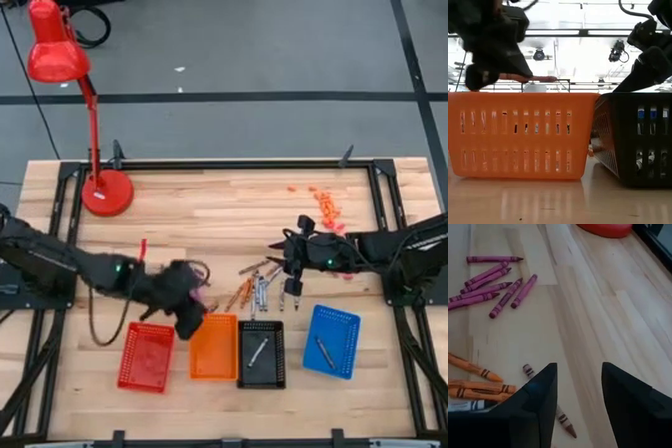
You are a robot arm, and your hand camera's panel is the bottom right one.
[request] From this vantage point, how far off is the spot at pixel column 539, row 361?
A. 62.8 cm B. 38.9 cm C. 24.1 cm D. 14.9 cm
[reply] C
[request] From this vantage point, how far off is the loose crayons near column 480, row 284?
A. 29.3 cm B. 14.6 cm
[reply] A
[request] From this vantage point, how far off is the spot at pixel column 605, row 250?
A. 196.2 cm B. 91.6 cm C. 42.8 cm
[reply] C
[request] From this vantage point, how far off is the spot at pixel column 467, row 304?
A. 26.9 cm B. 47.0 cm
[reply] A
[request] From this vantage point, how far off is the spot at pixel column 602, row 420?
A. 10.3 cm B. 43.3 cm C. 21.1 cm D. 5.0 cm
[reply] C
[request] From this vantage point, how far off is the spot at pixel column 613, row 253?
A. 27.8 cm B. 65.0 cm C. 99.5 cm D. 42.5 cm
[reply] D
